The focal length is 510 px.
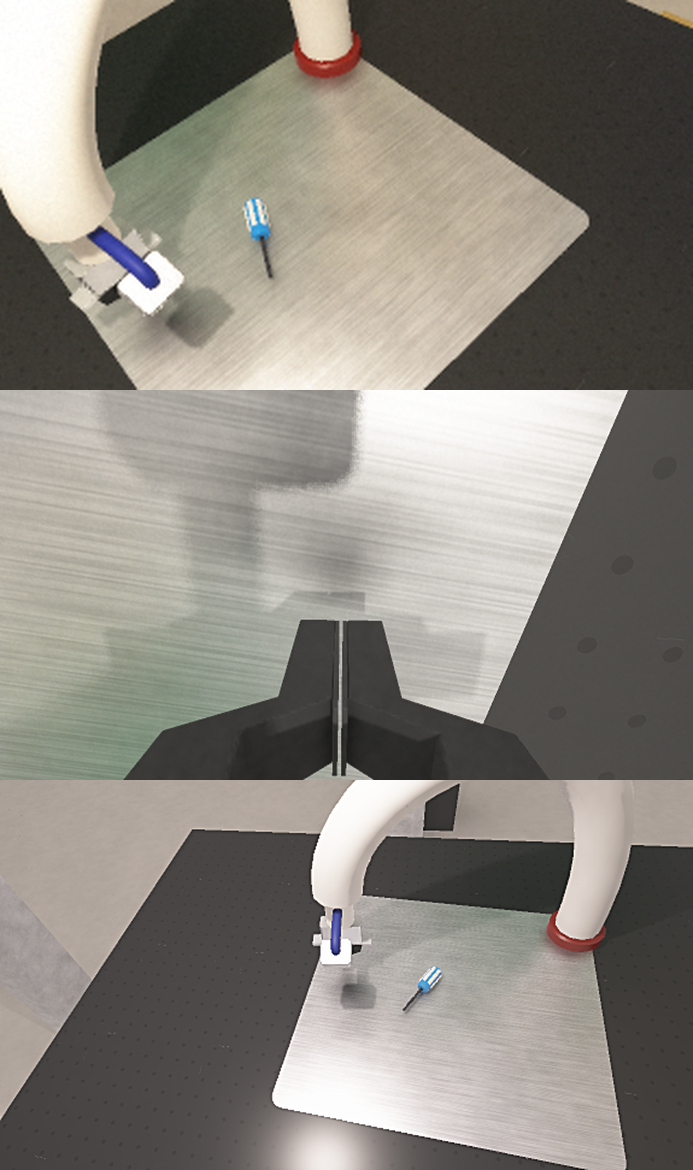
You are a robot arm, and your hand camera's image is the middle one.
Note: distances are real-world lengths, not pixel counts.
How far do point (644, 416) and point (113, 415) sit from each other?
0.389 feet

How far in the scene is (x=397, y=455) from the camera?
0.379 feet

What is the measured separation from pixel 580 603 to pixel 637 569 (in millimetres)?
16

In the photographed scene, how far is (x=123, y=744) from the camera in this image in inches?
6.24

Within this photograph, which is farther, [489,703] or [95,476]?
[489,703]

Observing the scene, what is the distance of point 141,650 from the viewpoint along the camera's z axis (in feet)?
0.463

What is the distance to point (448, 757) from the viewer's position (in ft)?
0.248

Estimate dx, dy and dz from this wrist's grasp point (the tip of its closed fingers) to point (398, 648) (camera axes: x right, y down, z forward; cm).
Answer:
(1.6, 0.3, 2.6)

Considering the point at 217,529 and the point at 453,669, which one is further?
the point at 453,669

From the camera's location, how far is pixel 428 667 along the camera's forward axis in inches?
5.69

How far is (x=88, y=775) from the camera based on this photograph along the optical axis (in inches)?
6.50

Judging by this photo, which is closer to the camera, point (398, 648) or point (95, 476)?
point (95, 476)

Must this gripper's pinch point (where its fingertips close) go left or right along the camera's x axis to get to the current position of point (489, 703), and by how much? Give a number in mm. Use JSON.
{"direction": "right", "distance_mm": 44}

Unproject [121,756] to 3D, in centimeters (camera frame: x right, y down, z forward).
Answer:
(-7.2, 5.5, 16.1)

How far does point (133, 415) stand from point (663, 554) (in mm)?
133

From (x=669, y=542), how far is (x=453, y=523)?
57 mm

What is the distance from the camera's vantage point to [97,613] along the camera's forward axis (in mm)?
135

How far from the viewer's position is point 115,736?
157mm

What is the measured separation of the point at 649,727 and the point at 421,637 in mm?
83

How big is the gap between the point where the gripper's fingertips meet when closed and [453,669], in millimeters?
44

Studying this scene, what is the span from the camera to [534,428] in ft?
0.369

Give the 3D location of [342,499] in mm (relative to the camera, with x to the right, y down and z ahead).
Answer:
(-1, -20, 120)

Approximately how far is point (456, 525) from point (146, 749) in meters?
0.118

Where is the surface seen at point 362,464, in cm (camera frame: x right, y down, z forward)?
(0.4, -2.8, 11.6)
